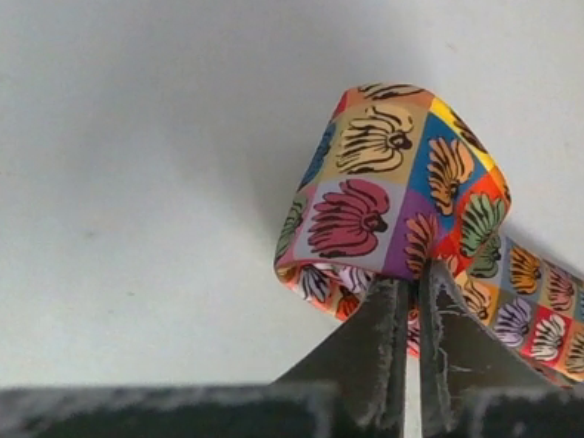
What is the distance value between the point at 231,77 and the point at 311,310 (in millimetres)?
67

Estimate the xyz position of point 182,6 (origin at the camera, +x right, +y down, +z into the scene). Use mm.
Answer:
(-25, -51, 160)

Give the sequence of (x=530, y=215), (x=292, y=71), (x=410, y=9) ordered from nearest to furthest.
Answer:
(x=292, y=71) < (x=410, y=9) < (x=530, y=215)

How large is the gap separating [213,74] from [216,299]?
56 mm

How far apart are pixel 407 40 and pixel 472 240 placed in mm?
79

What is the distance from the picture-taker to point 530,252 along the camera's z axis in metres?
0.219

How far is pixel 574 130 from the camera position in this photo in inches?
9.57

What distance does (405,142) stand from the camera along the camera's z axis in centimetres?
13.5

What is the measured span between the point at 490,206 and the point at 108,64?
3.68 inches

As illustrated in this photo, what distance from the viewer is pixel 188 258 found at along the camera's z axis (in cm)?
16.4

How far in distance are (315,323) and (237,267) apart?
30 millimetres

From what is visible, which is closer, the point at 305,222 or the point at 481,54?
the point at 305,222

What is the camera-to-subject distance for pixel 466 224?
5.63 inches

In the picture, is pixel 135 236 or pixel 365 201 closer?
pixel 365 201

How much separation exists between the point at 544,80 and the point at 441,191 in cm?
12.4

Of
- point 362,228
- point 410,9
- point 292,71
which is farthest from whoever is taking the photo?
point 410,9

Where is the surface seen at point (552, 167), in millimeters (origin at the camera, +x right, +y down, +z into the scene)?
(102, -20, 236)

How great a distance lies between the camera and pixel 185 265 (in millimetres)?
163

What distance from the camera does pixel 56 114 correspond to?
14.8 centimetres

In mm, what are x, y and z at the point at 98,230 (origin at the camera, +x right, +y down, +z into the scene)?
(-42, 2, 153)

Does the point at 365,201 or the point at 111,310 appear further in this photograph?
the point at 111,310

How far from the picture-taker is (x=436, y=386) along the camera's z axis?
7.6 cm

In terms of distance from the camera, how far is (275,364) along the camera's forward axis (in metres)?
0.177
